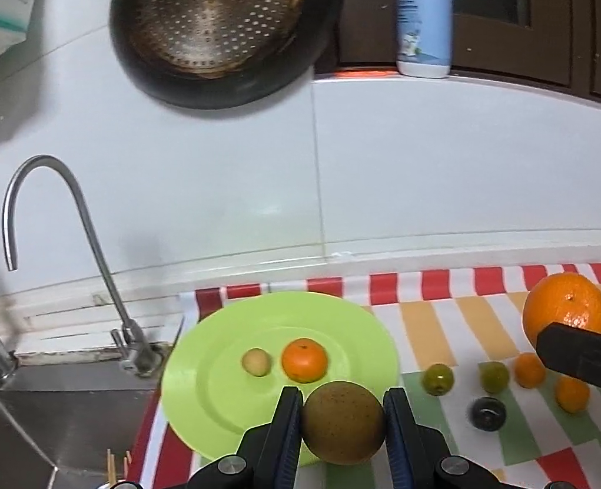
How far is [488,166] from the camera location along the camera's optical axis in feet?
1.227

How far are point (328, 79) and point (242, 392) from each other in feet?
1.015

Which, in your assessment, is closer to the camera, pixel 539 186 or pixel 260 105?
pixel 260 105

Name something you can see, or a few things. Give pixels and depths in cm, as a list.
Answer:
- brown round fruit (344, 423): 9.3 cm
- small yellow fruit (256, 363): 30.9 cm
- soap bottle (424, 6): 30.0 cm
- dark fruit (487, 414): 22.7 cm
- green plate (206, 377): 31.6 cm
- pan (223, 18): 26.7 cm

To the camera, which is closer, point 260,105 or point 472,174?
point 260,105

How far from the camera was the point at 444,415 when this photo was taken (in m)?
0.255

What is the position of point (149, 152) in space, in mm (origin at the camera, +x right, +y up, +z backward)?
(-164, 103, -362)

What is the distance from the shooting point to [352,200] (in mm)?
395

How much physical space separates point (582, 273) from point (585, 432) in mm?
278

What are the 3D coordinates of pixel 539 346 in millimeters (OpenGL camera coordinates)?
(92, -37, -113)

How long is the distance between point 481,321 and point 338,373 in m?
0.175

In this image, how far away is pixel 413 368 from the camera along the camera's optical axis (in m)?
0.308

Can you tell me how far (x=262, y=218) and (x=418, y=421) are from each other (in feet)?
0.864

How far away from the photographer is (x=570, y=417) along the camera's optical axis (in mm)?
221

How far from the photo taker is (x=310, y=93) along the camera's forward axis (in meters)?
0.342

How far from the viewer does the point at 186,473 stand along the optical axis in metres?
0.233

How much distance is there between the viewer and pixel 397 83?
0.336m

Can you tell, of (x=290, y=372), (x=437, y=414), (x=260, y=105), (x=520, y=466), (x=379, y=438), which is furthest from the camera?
(x=260, y=105)
